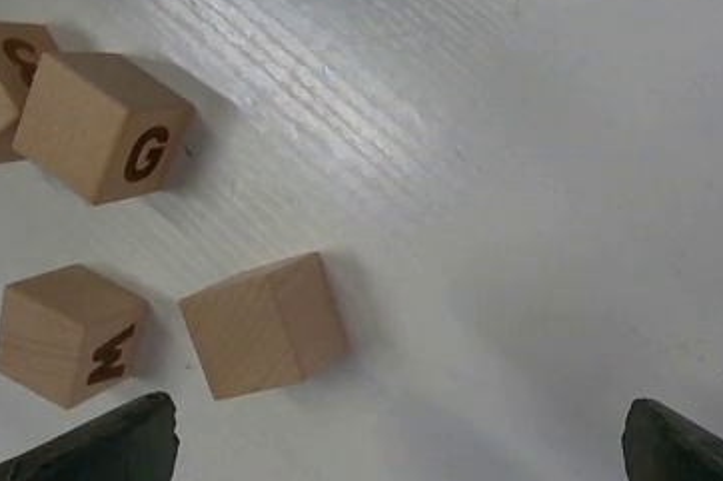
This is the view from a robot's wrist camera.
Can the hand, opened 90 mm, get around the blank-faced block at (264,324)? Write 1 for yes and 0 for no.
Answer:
1
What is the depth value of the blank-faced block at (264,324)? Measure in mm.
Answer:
~203 mm.
